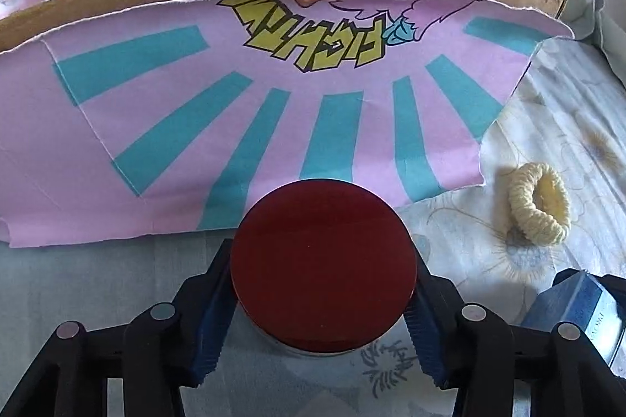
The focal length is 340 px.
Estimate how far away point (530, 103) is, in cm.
21.3
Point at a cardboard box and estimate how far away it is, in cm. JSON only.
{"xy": [187, 112], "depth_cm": 9.7}
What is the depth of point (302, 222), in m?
0.099
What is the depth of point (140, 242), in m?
0.142
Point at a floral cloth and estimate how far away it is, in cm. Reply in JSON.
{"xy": [594, 166], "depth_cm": 19.2}
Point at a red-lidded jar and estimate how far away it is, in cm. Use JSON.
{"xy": [323, 266], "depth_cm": 9.2}
